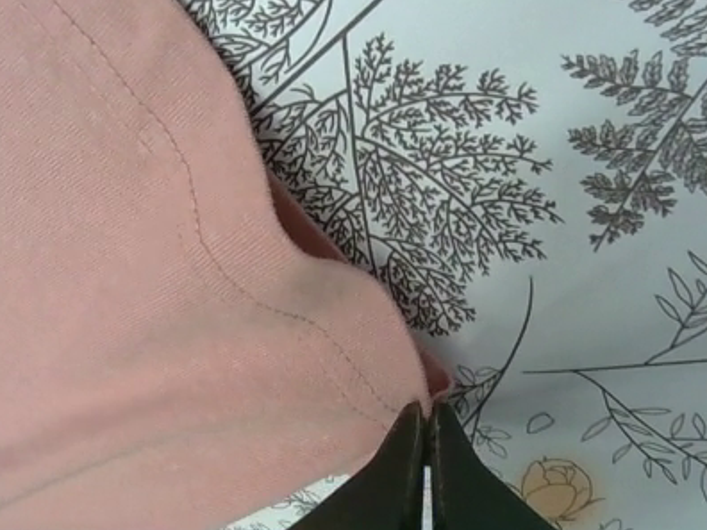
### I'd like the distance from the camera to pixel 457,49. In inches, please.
roughly 4.6 in

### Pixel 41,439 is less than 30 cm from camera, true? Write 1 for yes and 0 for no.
1

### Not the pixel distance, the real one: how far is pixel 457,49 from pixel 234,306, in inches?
roughly 2.8 in

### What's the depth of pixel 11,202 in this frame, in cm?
roughly 16.2 cm

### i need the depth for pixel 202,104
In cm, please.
roughly 13.6 cm

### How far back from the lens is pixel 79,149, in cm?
roughly 15.0 cm

